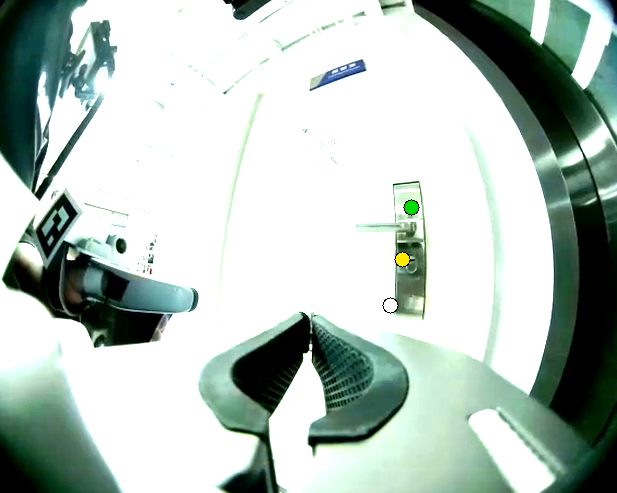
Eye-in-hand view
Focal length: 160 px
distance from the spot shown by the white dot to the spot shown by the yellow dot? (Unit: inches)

4.3 inches

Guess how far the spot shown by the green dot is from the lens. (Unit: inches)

13.7 inches

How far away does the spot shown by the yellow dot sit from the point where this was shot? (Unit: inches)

13.7 inches

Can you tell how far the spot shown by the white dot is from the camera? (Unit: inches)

13.8 inches

